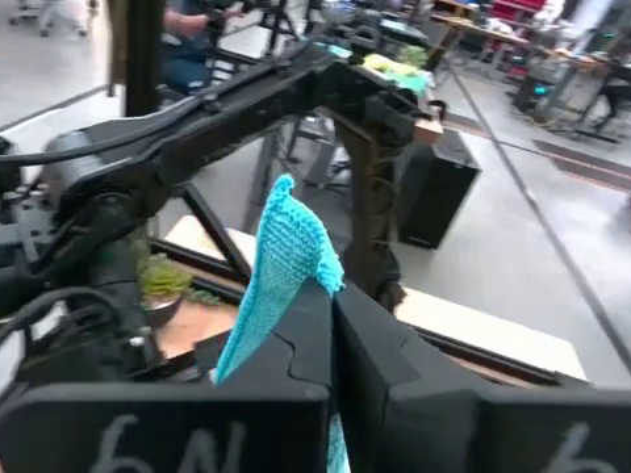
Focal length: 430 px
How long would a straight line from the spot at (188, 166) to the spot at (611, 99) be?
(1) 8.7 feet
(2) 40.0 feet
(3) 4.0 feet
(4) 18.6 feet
(4)
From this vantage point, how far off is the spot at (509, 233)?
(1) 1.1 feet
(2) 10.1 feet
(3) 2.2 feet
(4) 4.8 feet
(2)
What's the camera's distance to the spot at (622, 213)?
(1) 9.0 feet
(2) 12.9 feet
(2)
